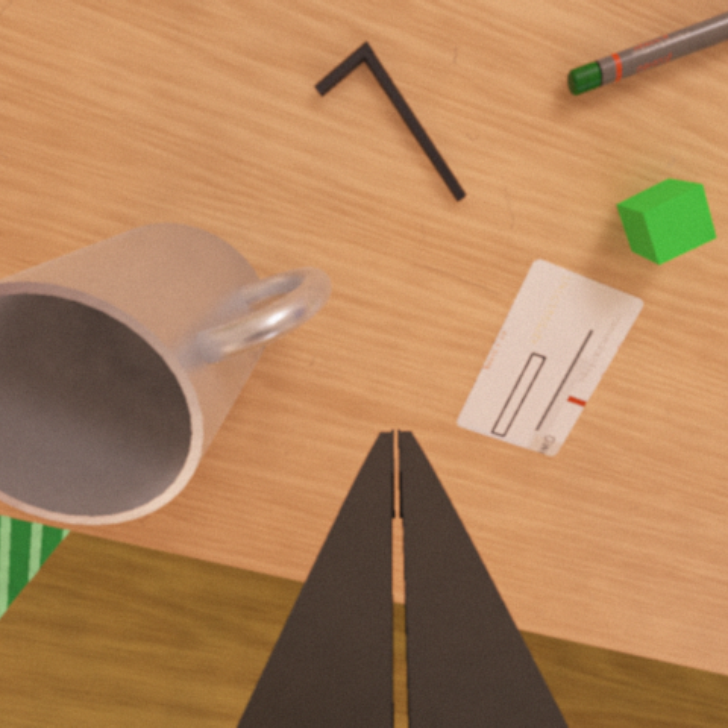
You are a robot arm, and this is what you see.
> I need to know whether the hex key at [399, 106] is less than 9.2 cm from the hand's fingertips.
no
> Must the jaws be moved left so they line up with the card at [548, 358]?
no
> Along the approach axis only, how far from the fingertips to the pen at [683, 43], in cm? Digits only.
8.8
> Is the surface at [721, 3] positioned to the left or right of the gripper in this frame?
right
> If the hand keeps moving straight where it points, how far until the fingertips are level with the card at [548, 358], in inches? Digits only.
3.6
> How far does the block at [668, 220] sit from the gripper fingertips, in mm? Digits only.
132
